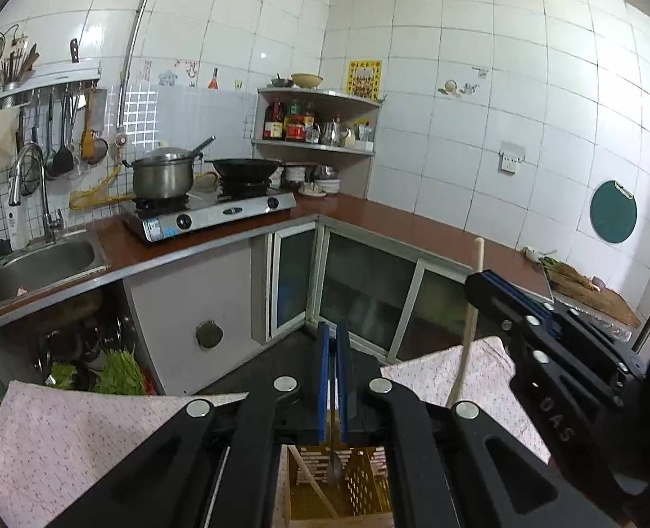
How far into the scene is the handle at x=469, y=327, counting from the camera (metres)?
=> I'd estimate 0.146 m.
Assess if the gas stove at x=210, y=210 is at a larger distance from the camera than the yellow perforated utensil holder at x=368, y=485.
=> yep
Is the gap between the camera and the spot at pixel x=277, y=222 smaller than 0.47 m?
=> nope
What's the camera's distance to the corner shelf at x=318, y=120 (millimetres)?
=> Somewhere near 1638 mm.
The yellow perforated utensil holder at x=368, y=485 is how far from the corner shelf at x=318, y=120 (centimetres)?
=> About 183.9 cm.
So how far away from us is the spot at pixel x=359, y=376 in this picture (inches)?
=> Maybe 3.3 in.
